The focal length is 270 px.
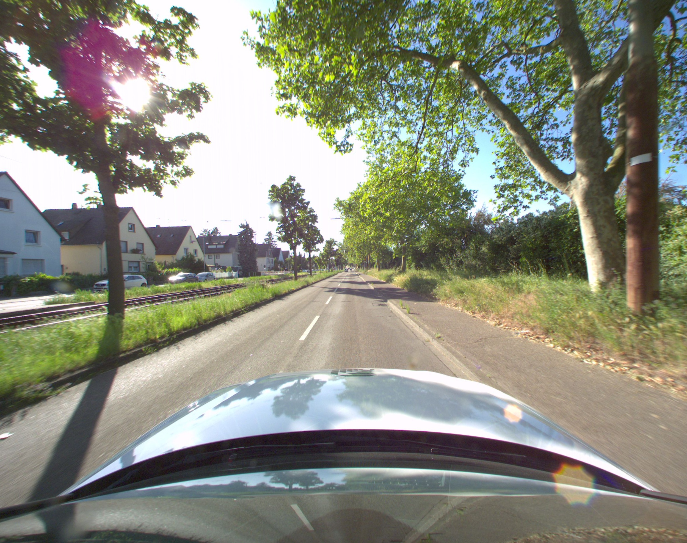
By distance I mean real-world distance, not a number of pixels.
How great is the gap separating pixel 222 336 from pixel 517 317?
6.49 metres

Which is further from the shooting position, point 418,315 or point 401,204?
point 401,204

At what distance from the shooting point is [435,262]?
31.7m

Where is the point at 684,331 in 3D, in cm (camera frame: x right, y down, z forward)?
(433, 75, 330)

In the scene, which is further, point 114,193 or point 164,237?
point 164,237

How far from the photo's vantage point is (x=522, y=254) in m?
16.0

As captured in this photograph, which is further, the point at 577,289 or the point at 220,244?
the point at 220,244

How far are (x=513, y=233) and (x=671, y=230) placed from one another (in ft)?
30.5

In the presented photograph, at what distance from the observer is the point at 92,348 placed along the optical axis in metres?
4.67

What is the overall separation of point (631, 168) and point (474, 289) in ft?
17.0

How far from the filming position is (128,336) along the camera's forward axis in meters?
5.42

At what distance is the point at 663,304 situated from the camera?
3.81 meters

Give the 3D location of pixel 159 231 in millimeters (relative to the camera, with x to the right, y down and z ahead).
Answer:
(-34433, -7522, 50765)

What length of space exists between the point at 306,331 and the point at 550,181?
6.23 meters

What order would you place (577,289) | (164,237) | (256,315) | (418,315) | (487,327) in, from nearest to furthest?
(577,289), (487,327), (418,315), (256,315), (164,237)

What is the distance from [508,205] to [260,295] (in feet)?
35.5

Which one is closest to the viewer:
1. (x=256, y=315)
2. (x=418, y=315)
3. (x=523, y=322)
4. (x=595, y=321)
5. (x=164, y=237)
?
(x=595, y=321)

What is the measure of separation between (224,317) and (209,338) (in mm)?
2209

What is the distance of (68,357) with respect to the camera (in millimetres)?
4210

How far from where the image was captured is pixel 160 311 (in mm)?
6681

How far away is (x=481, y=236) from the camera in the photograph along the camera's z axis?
2151 cm

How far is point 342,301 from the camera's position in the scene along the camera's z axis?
1229 cm

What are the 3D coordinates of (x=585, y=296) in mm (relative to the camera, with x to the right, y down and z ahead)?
(4278, 436, 4610)
